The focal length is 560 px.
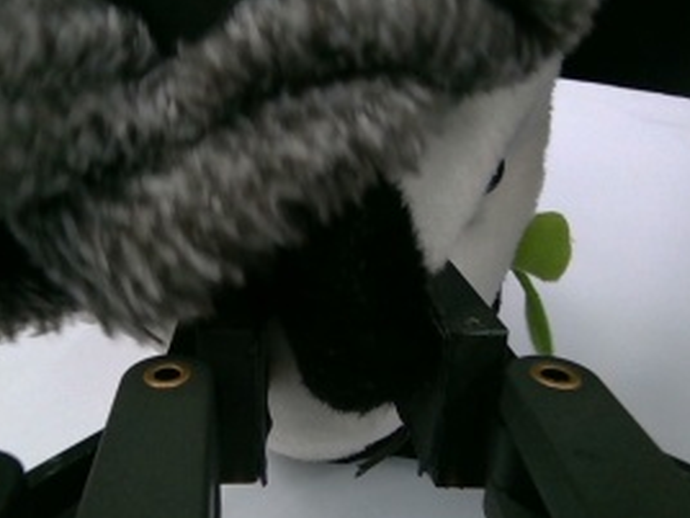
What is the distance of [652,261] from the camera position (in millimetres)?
310

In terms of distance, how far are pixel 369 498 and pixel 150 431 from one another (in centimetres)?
17.4

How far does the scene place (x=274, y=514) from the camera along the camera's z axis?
224mm

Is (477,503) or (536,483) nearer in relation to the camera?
(536,483)

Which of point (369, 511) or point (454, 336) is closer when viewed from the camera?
point (454, 336)

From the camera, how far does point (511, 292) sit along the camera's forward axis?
0.984ft

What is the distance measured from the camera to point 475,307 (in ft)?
0.341

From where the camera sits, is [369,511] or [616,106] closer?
[369,511]

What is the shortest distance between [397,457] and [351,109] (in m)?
0.195

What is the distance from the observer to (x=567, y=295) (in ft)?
0.975

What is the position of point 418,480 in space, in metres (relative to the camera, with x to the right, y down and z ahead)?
(0.029, 0.090, 0.233)

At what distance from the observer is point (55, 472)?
3.03 inches

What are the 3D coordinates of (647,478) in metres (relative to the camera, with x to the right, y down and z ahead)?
(0.037, 0.027, 0.073)

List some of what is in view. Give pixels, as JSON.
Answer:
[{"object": "plush toy", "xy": [480, 191]}, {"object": "cloth", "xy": [52, 143]}]

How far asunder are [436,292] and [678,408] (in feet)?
0.644

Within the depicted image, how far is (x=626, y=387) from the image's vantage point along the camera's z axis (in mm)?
259

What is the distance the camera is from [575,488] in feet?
0.234

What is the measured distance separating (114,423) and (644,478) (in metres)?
0.069
